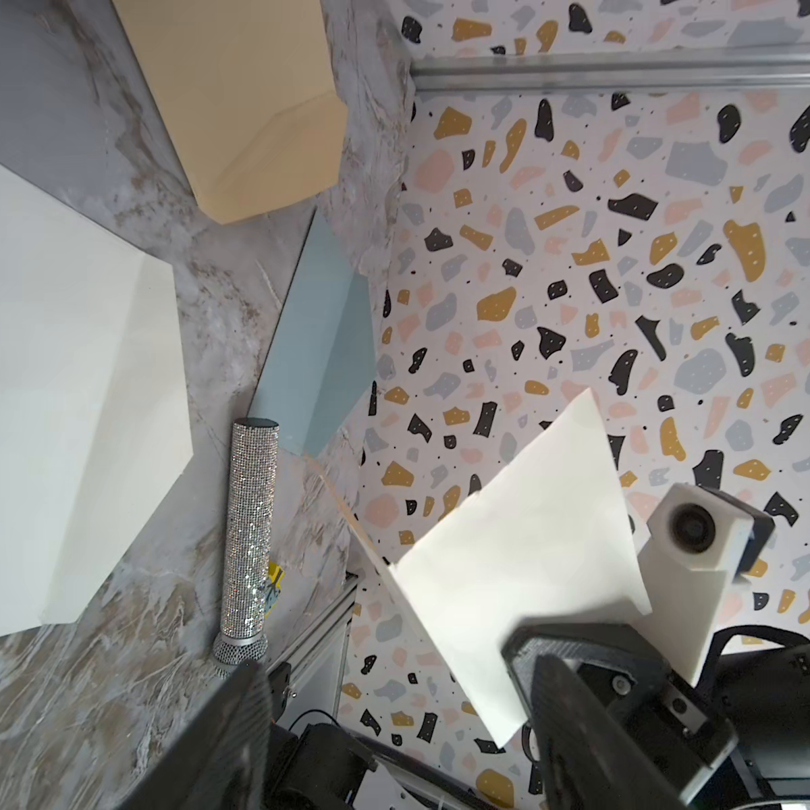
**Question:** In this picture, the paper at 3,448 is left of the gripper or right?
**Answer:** left

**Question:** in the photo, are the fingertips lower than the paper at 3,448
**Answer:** yes

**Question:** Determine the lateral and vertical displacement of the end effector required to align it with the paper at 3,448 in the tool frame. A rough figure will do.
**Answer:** left by 20 cm, down by 3 cm

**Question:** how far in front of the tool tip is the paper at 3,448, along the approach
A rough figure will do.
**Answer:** 14 cm

